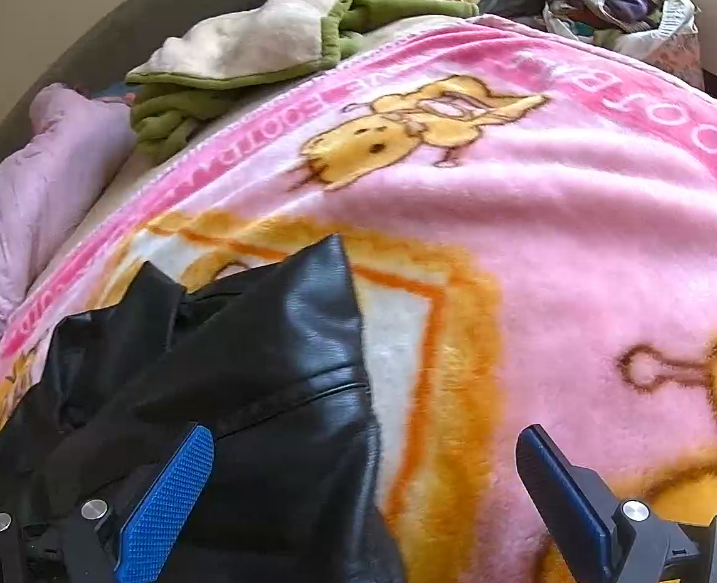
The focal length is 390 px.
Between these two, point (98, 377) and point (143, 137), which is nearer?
point (98, 377)

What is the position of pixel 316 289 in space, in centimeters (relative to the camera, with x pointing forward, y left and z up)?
(14.8, 1.6, 0.1)

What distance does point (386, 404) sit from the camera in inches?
6.12

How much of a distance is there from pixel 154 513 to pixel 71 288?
0.489 meters

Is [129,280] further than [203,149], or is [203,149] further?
[203,149]

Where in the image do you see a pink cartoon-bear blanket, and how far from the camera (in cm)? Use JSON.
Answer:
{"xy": [588, 262], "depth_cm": 15.2}

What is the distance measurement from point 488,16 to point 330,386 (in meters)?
0.608

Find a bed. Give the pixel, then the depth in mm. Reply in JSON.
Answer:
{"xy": [217, 155], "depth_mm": 445}

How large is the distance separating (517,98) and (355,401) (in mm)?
289

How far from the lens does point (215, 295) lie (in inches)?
9.05

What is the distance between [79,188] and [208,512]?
0.963m

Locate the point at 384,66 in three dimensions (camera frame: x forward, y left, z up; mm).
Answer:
(455, -33, 305)

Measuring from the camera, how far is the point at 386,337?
0.581 feet

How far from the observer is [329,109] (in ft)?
1.356

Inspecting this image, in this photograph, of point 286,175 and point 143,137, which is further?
point 143,137

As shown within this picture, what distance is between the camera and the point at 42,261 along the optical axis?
2.239ft

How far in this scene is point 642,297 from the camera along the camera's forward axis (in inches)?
5.10

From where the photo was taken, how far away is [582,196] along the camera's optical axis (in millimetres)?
173

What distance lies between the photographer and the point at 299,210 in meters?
0.270
